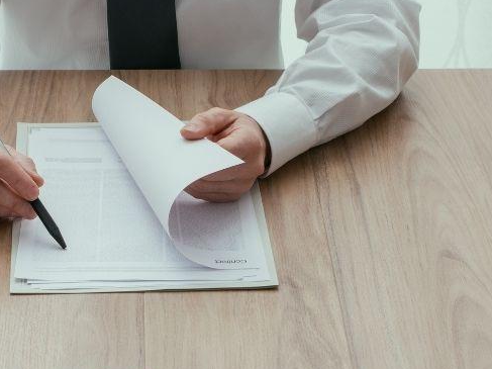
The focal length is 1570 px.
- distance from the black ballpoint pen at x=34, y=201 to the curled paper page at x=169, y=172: 0.4 feet
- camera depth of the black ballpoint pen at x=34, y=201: 4.3 feet
